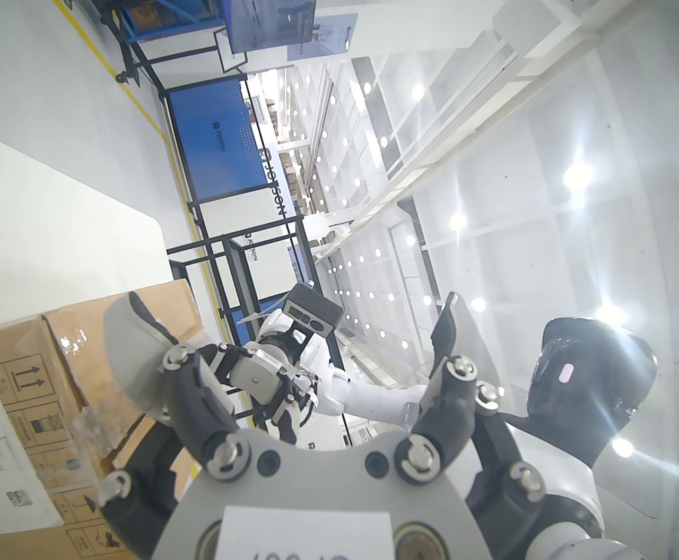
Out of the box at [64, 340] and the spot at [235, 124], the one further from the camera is the spot at [235, 124].
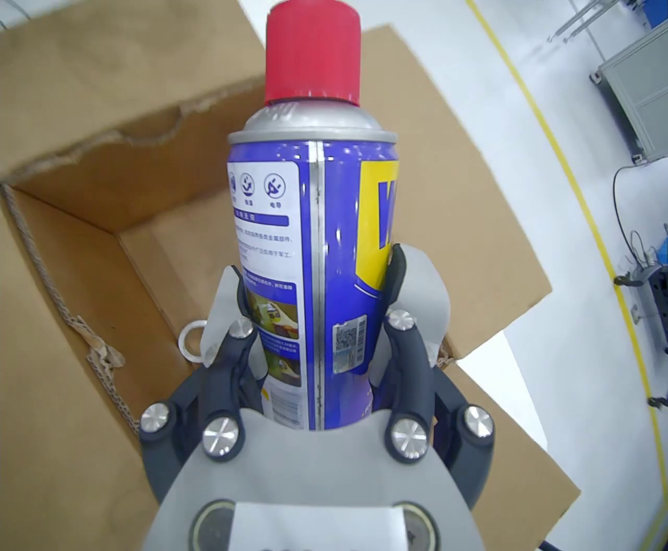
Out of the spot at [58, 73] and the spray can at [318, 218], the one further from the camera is the spot at [58, 73].
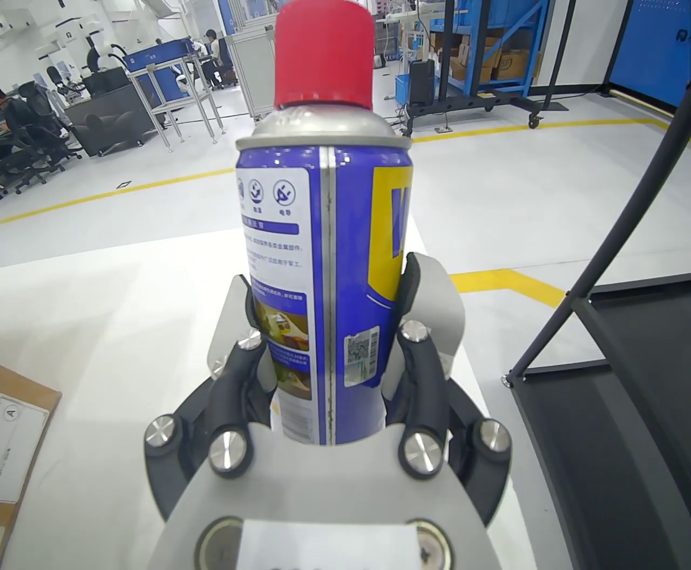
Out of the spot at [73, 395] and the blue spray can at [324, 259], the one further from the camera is the spot at [73, 395].
